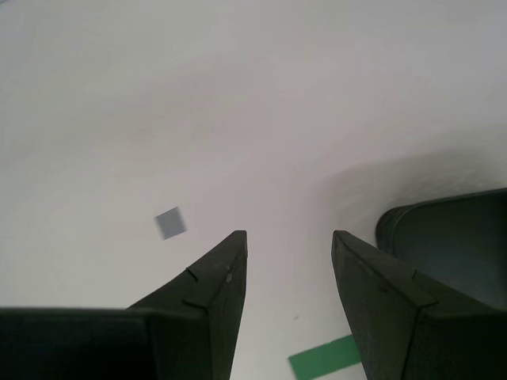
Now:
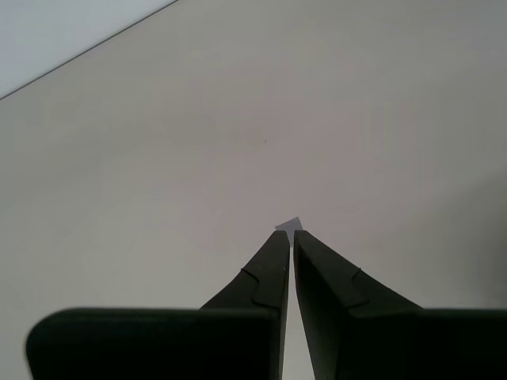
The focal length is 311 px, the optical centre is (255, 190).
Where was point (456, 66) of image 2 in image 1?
[326, 53]
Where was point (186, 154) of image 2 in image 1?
[65, 139]
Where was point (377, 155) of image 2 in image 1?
[252, 139]
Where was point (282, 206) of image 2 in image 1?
[161, 192]
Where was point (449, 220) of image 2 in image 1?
[315, 203]
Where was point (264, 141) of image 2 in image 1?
[145, 125]
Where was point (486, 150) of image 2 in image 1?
[349, 135]
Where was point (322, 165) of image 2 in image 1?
[200, 150]
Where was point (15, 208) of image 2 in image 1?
out of view
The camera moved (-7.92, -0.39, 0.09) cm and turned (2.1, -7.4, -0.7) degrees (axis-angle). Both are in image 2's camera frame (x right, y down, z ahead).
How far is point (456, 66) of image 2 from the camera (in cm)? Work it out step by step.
Same point in image 1: (326, 53)
Lens distortion: small
Without the rotation = (326, 53) rotated by (-2.1, 7.4, 0.7) degrees = (370, 63)
Disparity in x = 370 - 456 = -86 px
Pixels from centre = 370 - 255 = 115 px
Depth = (focal length × move right - pixels from centre × move ahead) / disparity = (311 × (-7.92) - 115 × 0.09) / (-86) = (-2463.12 - 10.35) / (-86) = -2473.47 / (-86) = 28.8 cm
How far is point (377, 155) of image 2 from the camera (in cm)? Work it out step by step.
Same point in image 1: (252, 139)
Lens distortion: small
Without the rotation = (252, 139) rotated by (-2.1, 7.4, 0.7) degrees = (293, 151)
Disparity in x = 293 - 377 = -84 px
Pixels from centre = 293 - 255 = 38 px
Depth = (focal length × move right - pixels from centre × move ahead) / disparity = (311 × (-7.92) - 38 × 0.09) / (-84) = (-2463.12 - 3.42) / (-84) = -2466.54 / (-84) = 29.4 cm
